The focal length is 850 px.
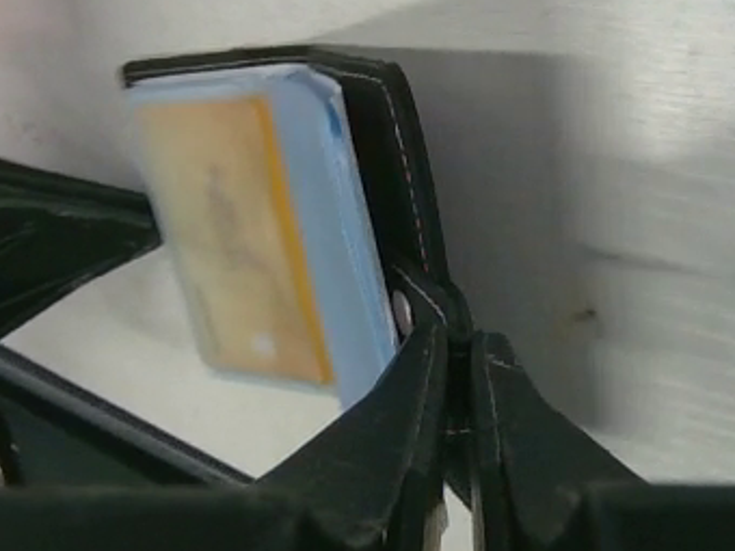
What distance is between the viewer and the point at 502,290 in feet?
0.66

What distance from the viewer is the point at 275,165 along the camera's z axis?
0.698 feet

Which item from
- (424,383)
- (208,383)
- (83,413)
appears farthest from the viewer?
(83,413)

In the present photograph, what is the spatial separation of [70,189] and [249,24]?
86 mm

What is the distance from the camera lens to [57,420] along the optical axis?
42.8 cm

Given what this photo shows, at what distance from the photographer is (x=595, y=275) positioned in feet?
0.60

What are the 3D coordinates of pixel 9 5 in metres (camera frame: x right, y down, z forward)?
(-0.122, -0.093, 0.303)

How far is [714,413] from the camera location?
0.17 meters

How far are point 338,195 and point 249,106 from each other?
0.04m

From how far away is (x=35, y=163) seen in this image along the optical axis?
0.34 meters

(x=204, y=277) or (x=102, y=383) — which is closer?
(x=204, y=277)

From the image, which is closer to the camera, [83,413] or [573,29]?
[573,29]

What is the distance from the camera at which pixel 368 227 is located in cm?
19.5

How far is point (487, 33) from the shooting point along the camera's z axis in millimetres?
176

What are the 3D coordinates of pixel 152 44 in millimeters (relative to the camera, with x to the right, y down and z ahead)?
(-63, -69, 258)

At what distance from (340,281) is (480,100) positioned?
0.06m

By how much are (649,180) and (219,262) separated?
134 mm

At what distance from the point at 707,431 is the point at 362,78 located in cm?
10.9

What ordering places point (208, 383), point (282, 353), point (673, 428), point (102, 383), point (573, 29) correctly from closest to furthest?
point (573, 29) → point (673, 428) → point (282, 353) → point (208, 383) → point (102, 383)

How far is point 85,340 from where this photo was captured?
0.37m

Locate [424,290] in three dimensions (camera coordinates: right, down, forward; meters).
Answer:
(0.013, 0.003, 0.190)

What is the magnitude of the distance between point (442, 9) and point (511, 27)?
0.71 inches

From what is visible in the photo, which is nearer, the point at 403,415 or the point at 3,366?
the point at 403,415
